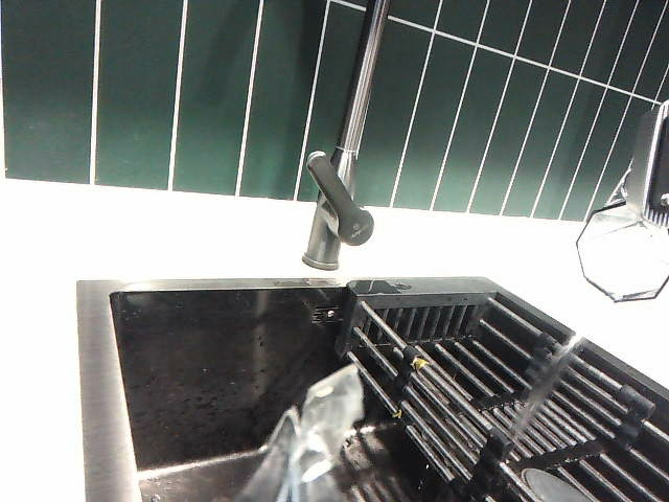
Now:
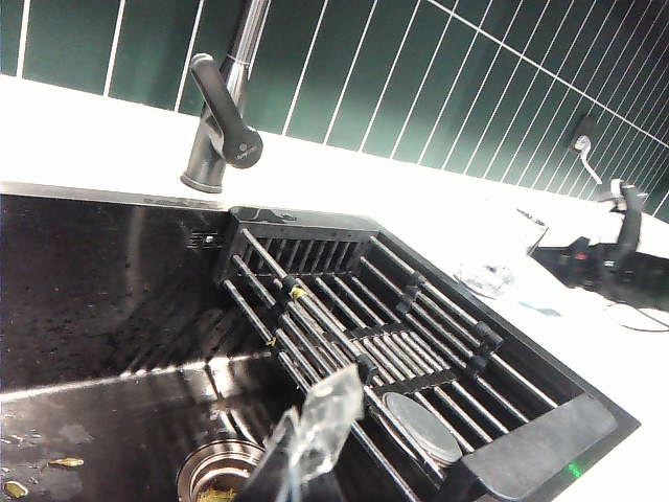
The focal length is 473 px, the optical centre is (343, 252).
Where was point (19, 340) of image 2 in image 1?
[175, 417]
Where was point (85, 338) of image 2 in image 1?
[228, 413]
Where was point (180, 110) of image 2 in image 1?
[298, 198]
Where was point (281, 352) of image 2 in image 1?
[409, 426]
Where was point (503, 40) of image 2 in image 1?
[608, 82]
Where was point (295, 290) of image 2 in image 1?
[416, 360]
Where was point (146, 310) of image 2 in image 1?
[279, 384]
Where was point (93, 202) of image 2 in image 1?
[232, 290]
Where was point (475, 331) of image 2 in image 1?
[619, 396]
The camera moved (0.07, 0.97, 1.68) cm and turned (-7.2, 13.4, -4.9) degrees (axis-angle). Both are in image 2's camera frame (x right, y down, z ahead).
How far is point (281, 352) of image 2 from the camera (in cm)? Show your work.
Match in image 1: (409, 426)
Lens distortion: small
With the camera's turn undone = (409, 426) rotated by (7.2, -13.4, 4.9) degrees = (285, 361)
Shift in y = 361 - 352 = 9 px, too small to triangulate
Depth by eye ~ 43.7 cm
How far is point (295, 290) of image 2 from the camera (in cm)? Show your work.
Match in image 1: (416, 360)
Lens distortion: small
With the camera's turn undone = (416, 360) rotated by (7.2, -13.4, 4.9) degrees = (298, 299)
Shift in y = 299 - 290 = 9 px, too small to triangulate
Depth by eye ~ 41.7 cm
